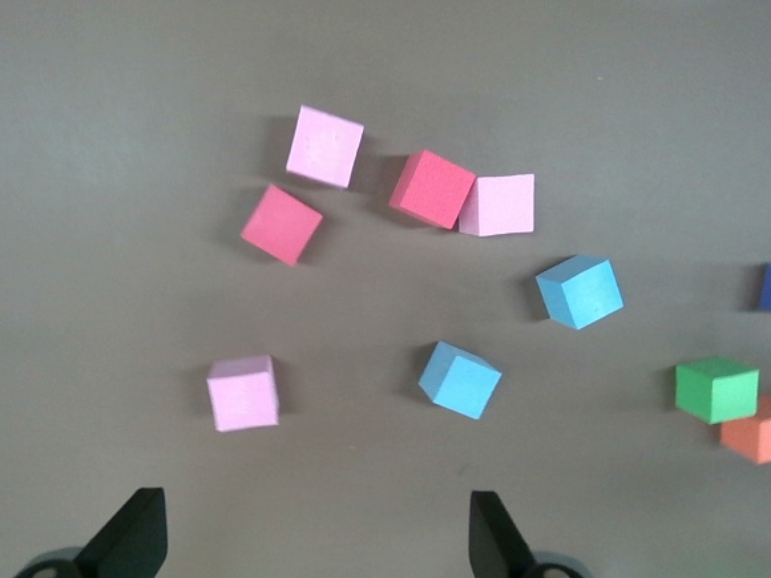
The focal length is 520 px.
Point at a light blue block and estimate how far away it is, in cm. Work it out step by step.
Location: (580, 291)
Endpoints: (546, 305), (614, 277)
Apparent size = sqrt((614 - 546)^2 + (305 - 277)^2) = 74 px
Actual size: about 7.8 cm
Depth = focal length * actual size / apparent size = 520 * 7.8 / 74 = 54.8 cm
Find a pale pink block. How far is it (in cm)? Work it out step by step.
Location: (241, 384)
Endpoints: (238, 358), (247, 427)
Apparent size = sqrt((247 - 238)^2 + (427 - 358)^2) = 70 px
Actual size: about 7.7 cm
Depth = focal length * actual size / apparent size = 520 * 7.7 / 70 = 57.2 cm
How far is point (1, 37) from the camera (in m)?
0.487
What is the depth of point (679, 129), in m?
0.605
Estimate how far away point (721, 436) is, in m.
0.712
